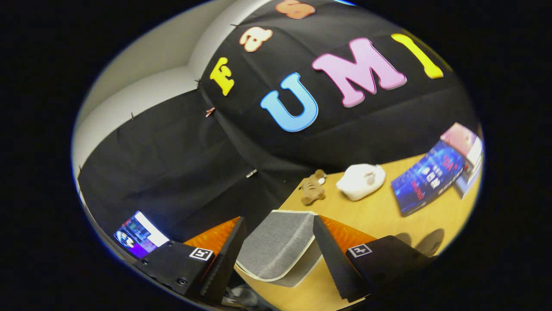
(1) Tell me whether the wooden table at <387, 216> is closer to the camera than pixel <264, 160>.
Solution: Yes.
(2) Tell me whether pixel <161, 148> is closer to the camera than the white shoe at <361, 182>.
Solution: No.
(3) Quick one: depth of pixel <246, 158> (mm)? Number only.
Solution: 1193
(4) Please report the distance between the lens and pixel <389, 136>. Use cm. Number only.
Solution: 51.0
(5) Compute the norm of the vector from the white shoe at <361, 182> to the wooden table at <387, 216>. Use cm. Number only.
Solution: 17.5
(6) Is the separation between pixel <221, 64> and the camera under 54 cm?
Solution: No.
